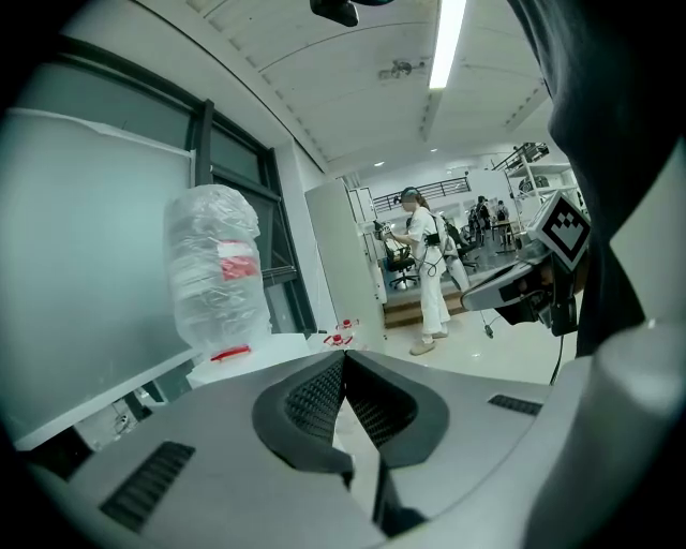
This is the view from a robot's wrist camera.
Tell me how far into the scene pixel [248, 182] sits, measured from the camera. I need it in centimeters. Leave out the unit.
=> 118.8
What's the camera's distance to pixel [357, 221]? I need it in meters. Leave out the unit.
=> 1.836
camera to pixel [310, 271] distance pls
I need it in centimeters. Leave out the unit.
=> 171.1
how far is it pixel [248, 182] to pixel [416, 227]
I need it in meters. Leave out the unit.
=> 1.638
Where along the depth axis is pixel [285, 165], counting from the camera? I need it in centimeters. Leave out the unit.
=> 165.7
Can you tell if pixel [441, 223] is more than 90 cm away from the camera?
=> yes
